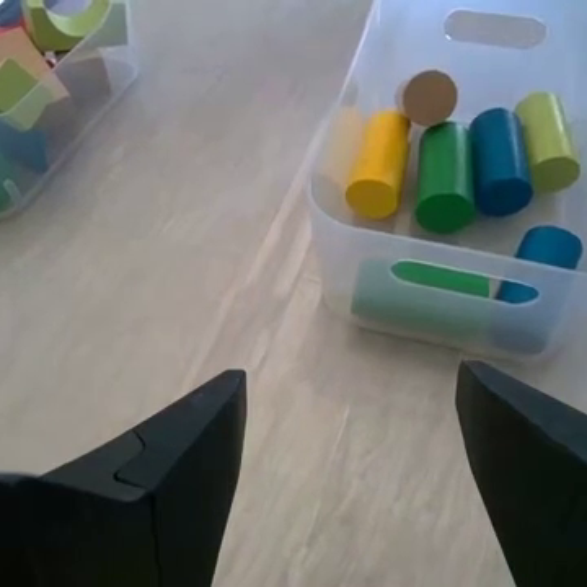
Input: Measure the width of the green cylinder located at (445, 209) from the image. Roughly is fine. Tell me briefly.
Output: Width-wise, the green cylinder located at (445, 209) comes in at 3 cm.
